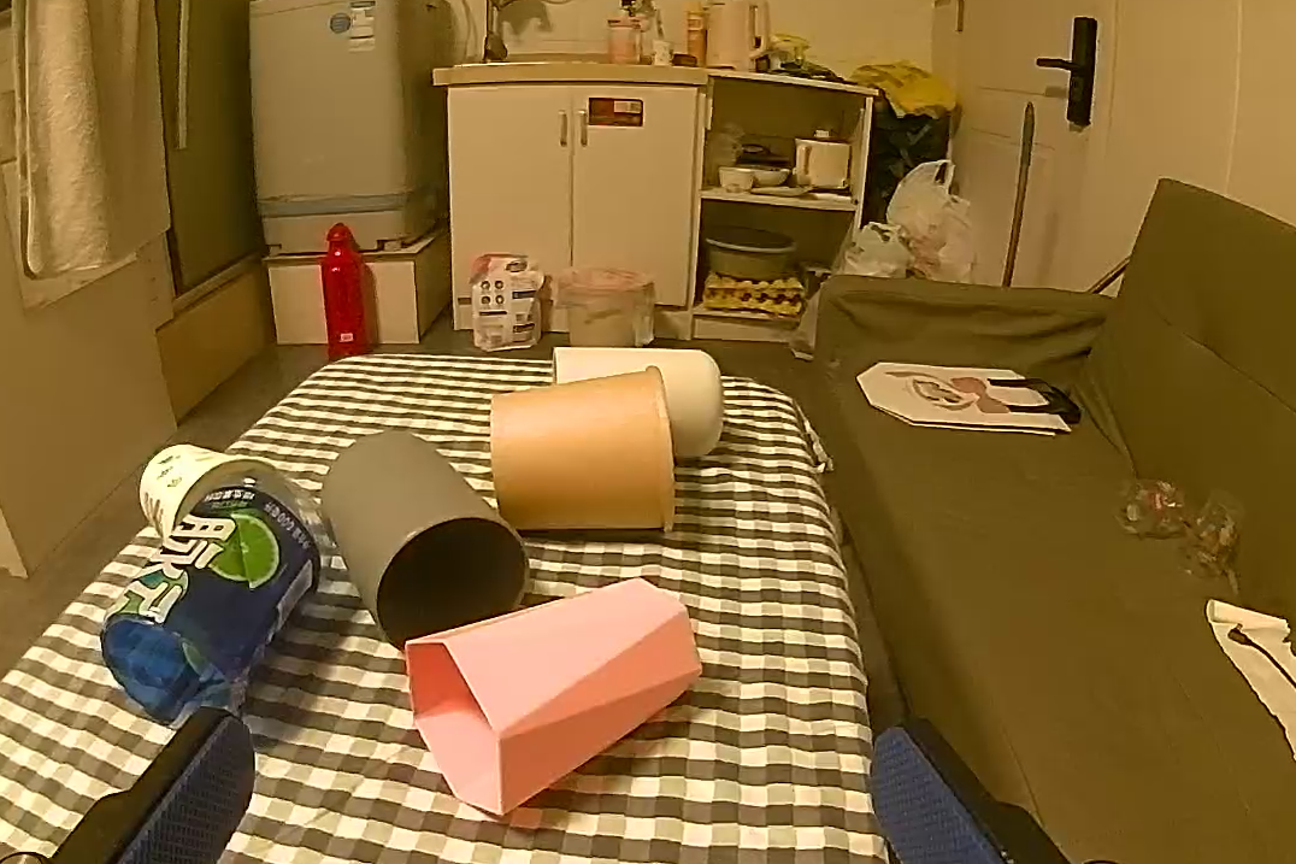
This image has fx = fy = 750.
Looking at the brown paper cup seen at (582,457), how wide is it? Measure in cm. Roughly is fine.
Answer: Best guess: 9 centimeters.
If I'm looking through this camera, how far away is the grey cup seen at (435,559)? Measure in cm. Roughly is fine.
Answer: That's 35 centimeters.
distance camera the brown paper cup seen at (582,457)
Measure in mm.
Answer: 361 millimeters from the camera.
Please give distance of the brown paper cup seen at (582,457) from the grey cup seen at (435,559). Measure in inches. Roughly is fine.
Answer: Close to 3 inches.
